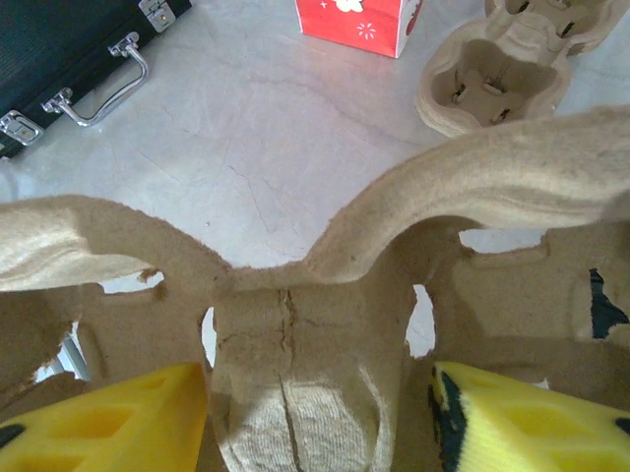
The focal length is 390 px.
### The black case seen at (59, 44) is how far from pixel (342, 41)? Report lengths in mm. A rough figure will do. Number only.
288

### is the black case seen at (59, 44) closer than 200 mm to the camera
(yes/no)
no

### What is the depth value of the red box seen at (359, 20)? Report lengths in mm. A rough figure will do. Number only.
372

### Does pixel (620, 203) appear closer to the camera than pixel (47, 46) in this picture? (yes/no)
yes

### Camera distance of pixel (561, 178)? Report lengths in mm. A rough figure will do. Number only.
66

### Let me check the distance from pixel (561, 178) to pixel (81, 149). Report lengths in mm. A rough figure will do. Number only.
482

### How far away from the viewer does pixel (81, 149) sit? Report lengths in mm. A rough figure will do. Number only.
431

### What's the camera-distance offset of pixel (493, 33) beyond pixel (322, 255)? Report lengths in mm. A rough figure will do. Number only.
258

